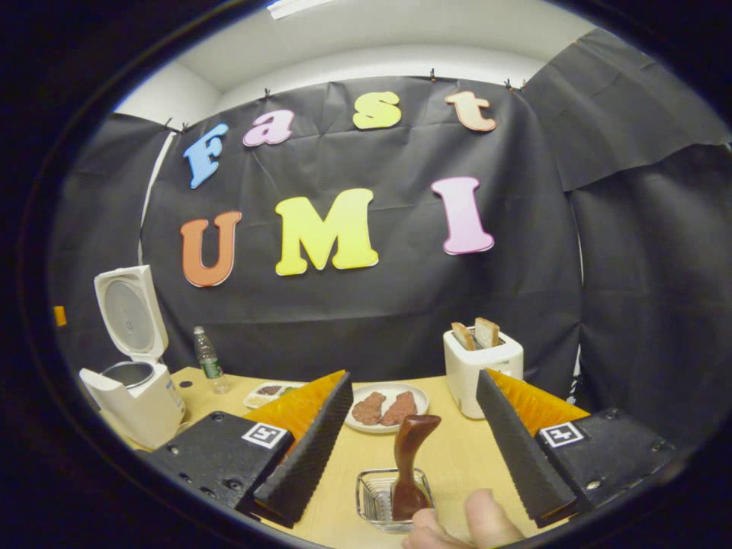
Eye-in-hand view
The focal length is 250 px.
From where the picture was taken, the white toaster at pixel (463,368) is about 381 mm away.
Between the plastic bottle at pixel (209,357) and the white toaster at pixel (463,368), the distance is 664 mm.
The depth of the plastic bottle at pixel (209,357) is 561 mm.
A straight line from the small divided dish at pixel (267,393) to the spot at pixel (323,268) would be 486 mm long.
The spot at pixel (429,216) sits 758 mm from the camera.
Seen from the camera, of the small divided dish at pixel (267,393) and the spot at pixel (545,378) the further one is the spot at pixel (545,378).
